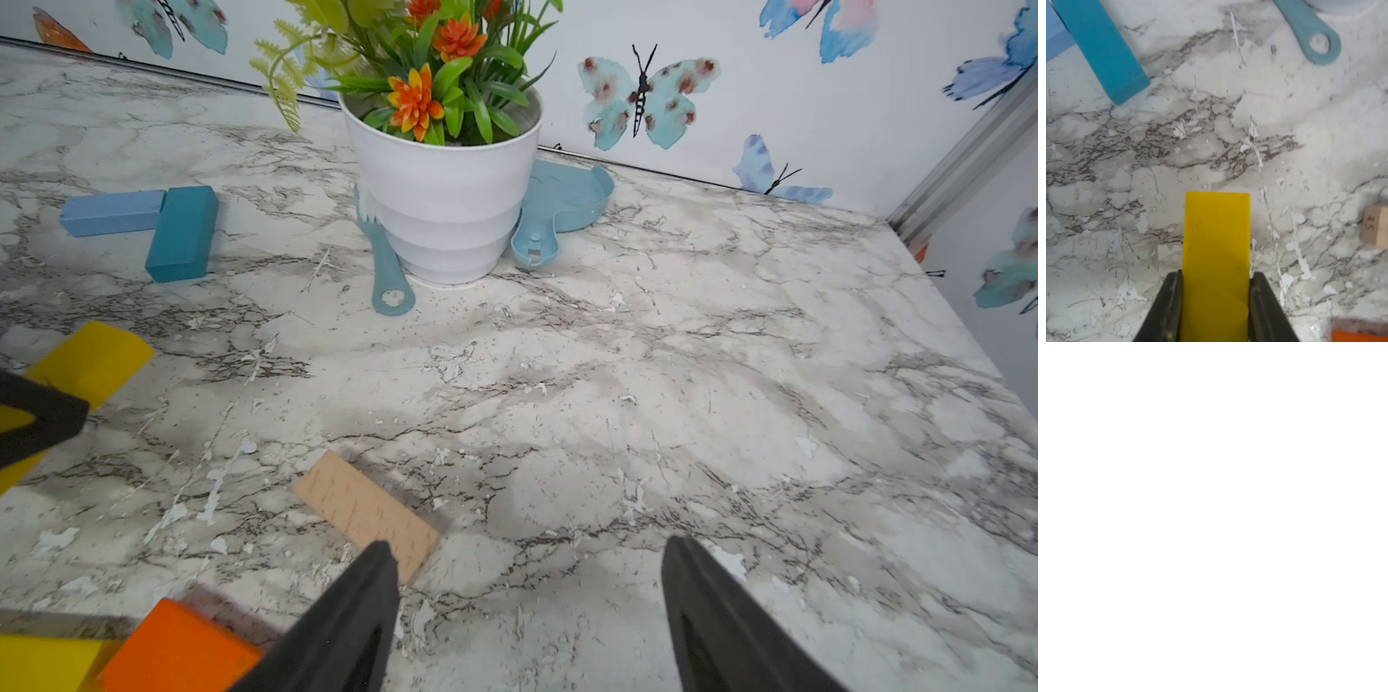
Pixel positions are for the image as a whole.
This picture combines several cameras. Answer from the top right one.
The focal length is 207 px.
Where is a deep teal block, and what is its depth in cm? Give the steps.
Position in the image: (1098, 40)
Opposite edges: (1081, 51), (1117, 28)
Apparent span = √((1117 − 1081)² + (51 − 28)²) = 43 px
Real span ≈ 2.9 cm
Distance from the camera = focal length × real span / apparent span = 207 × 2.9 / 43 = 14.0 cm
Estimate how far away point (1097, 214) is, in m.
0.145
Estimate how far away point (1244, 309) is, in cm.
7.6
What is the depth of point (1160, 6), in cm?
16.8
